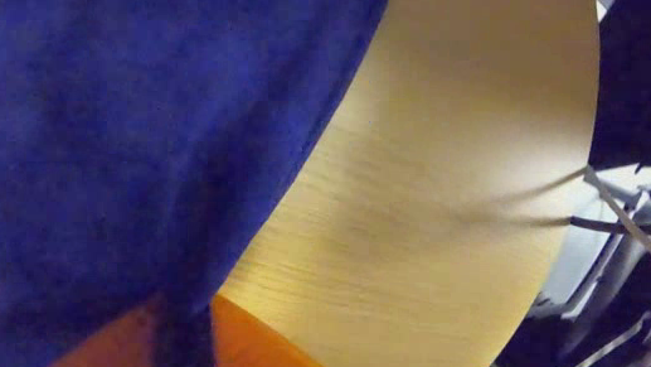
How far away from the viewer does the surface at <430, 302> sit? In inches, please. 7.2 inches.
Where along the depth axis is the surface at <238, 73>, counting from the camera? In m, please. 0.135 metres.
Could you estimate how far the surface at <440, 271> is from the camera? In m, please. 0.180 metres.
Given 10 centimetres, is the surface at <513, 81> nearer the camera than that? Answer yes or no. No.
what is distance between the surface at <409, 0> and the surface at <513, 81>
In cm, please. 7.0 centimetres.
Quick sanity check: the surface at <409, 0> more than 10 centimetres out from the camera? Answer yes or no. Yes.
